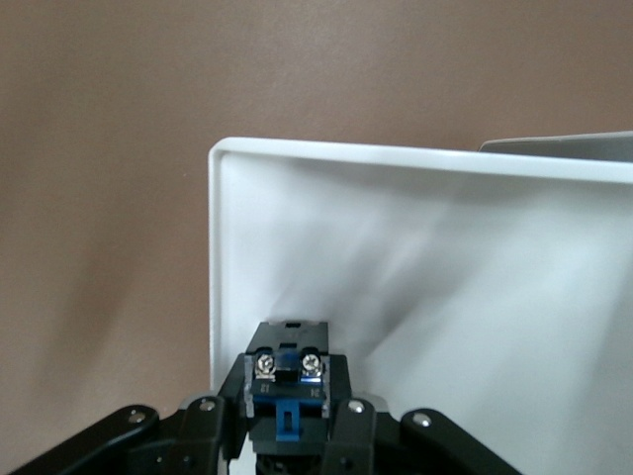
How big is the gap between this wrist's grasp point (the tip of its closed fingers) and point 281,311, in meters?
0.029

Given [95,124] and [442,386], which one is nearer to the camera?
[442,386]

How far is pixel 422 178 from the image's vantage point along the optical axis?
140 millimetres

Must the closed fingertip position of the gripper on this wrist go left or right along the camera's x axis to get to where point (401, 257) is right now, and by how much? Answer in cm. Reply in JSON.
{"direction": "right", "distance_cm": 4.3}

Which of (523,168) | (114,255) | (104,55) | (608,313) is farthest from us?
(114,255)

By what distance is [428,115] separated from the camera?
0.283 metres

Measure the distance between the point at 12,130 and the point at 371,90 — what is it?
27.3 centimetres

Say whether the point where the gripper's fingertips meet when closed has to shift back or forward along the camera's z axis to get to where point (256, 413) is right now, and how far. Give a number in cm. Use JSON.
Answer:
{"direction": "back", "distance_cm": 3.2}

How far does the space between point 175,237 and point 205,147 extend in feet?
0.247

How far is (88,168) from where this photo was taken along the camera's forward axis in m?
0.295

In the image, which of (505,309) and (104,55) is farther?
(104,55)

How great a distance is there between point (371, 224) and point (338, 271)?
0.024m

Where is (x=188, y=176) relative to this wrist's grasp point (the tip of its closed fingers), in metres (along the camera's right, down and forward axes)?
(-0.090, -0.108, 0.132)

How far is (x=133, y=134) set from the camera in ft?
0.946

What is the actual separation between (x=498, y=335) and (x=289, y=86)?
21.7 centimetres

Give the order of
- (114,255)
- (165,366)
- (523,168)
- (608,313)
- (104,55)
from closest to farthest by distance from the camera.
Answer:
1. (523,168)
2. (608,313)
3. (104,55)
4. (114,255)
5. (165,366)

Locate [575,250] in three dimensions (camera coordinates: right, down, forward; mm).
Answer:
(96, 4, 143)

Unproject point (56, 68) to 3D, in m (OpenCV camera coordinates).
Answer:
(-0.192, -0.125, 0.278)

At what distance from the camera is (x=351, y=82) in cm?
27.8

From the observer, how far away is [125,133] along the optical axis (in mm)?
288

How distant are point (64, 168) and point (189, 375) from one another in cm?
19.9

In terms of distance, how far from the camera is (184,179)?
11.66 inches

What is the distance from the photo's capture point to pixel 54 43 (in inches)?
10.78

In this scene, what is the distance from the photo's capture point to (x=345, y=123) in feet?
0.936

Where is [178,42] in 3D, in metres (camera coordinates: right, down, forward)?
(-0.101, -0.142, 0.273)

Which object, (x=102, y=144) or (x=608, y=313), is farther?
(x=102, y=144)

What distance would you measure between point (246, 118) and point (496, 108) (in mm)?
185
